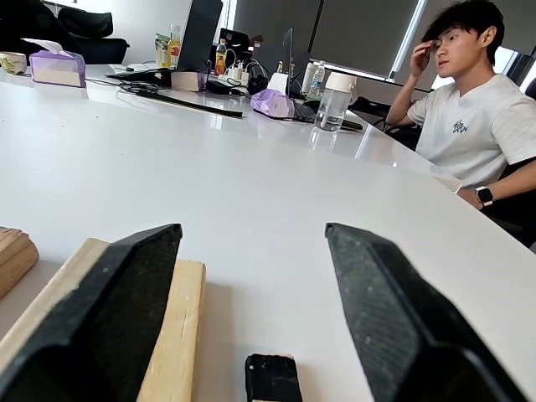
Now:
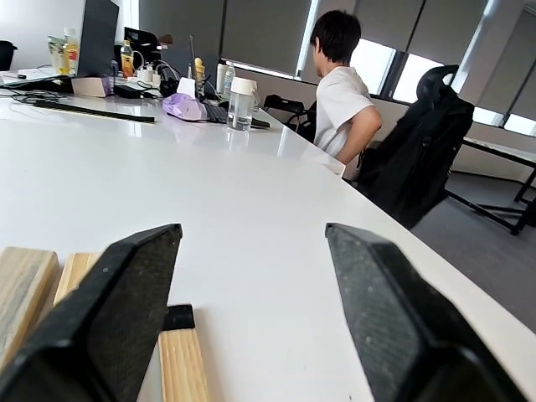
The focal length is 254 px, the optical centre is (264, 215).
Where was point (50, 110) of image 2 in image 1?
[149, 100]
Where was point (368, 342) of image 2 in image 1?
on the gripper
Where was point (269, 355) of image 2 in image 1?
out of view
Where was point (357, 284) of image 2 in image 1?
on the gripper
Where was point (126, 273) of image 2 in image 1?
on the gripper
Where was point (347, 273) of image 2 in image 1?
on the gripper
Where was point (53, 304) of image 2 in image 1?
hidden
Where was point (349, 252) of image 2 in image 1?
on the gripper
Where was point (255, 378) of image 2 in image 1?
out of view
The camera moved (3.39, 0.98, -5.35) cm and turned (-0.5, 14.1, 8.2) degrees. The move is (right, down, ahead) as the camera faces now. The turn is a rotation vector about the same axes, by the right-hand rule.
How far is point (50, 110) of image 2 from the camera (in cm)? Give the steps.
In image 1: (149, 100)
Lens distortion: small
Without the rotation = (149, 100) rotated by (0.5, -14.1, -8.2) degrees = (42, 103)
Parallax in x = 42 − 50 = -8 px, too small to triangulate
Depth by eye ≈ 55.1 cm
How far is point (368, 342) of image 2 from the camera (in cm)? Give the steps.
In image 1: it moves with the camera, so can't triangulate
Depth by eye ≈ 6.8 cm
